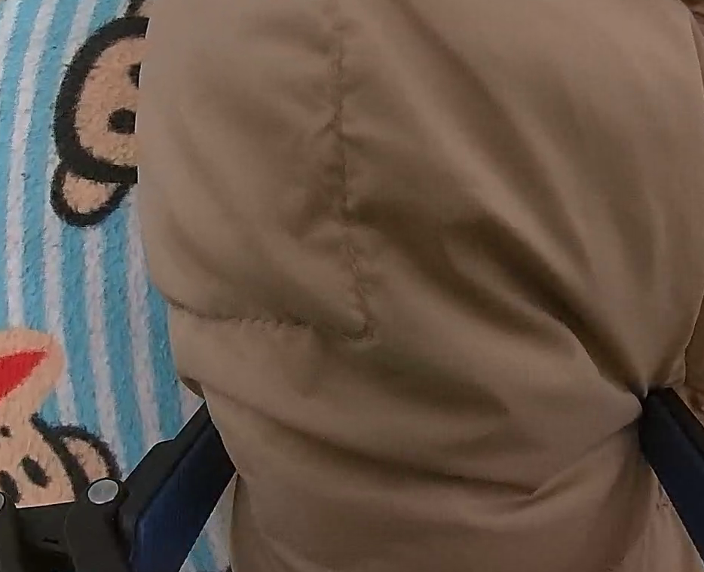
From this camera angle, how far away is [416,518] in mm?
73

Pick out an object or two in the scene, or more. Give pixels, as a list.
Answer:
- tan puffer jacket [457,196]

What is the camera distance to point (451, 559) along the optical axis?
0.074 metres

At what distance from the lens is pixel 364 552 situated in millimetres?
76

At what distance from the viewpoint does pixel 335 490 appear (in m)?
0.075

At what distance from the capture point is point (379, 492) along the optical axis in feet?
0.242

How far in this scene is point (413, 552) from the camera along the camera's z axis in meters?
0.075

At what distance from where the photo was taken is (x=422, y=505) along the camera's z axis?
0.073 meters
